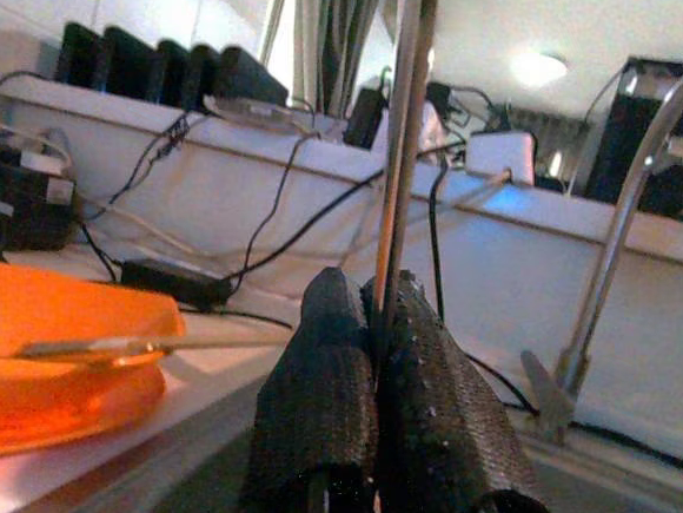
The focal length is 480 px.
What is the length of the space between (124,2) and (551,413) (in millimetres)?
991

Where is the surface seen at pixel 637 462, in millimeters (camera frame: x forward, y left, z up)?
(456, -286, -199)

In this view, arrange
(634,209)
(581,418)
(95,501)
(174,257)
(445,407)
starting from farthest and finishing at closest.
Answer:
(174,257) → (581,418) → (634,209) → (95,501) → (445,407)

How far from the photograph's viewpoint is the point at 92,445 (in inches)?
10.39

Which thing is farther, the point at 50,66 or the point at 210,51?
the point at 50,66

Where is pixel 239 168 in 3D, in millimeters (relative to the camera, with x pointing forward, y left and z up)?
(606, 132, 115)

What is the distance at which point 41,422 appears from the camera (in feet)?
0.78

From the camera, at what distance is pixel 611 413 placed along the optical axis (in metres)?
0.49

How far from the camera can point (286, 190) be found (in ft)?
1.91

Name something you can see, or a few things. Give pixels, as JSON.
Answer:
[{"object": "metal utensil", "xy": [406, 156]}]

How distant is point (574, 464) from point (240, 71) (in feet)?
2.03

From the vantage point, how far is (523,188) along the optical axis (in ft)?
1.59

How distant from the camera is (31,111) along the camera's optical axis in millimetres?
725

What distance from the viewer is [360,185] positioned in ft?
1.63

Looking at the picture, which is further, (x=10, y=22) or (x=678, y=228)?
(x=10, y=22)

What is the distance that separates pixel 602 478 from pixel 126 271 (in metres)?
0.56

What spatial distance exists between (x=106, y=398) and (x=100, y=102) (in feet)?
1.75

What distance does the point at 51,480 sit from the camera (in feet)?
0.75
